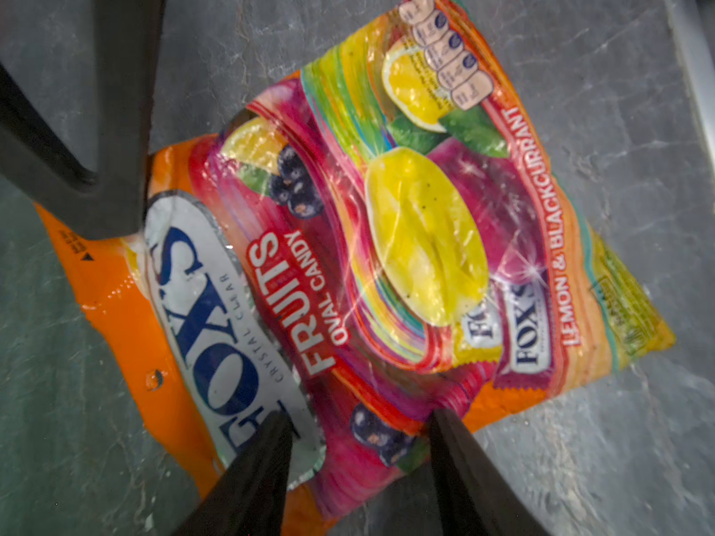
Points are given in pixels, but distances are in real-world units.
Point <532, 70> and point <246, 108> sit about twelve centimetres from each other.
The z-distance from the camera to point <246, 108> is ten centimetres.
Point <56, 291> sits fourteen centimetres from the camera.
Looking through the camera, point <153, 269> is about nine centimetres away.
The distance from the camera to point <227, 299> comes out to nine centimetres.
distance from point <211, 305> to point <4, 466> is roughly fourteen centimetres
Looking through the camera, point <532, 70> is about twelve centimetres away.
